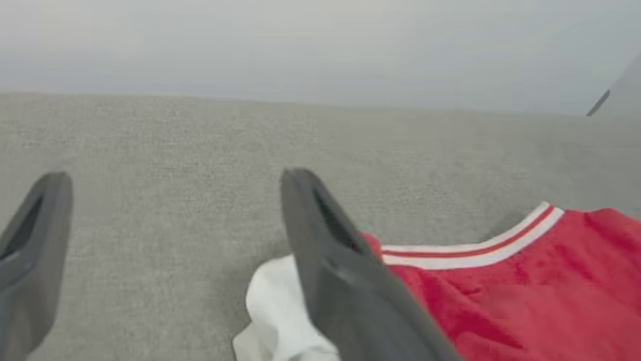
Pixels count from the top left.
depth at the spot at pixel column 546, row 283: 35.4 centimeters
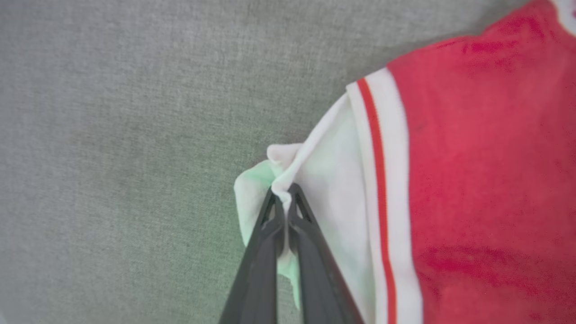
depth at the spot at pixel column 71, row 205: 11.6 centimeters
